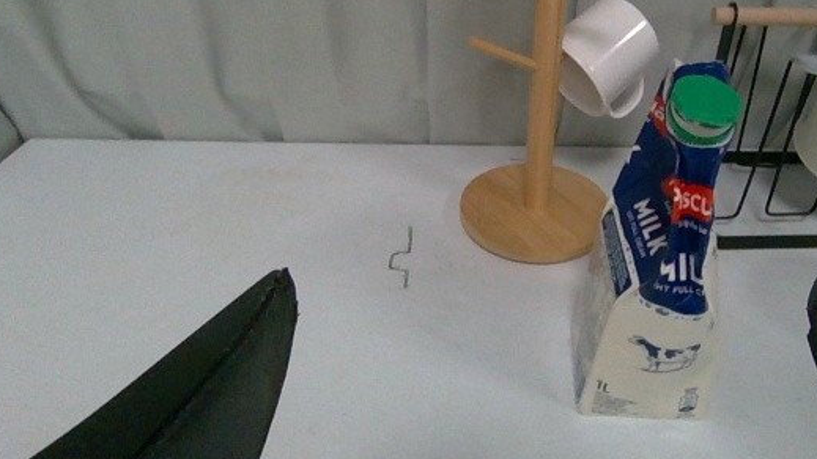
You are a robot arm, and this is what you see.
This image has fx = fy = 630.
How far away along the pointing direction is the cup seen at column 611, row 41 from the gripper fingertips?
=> ~13.9 in
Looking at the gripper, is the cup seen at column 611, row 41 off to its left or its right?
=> right
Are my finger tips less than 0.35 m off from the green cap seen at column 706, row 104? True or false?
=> true
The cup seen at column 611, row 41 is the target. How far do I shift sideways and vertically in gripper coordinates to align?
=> right: 3.3 in / down: 3.7 in
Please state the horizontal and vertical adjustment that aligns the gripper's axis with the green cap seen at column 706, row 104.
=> right: 3.4 in / down: 1.9 in
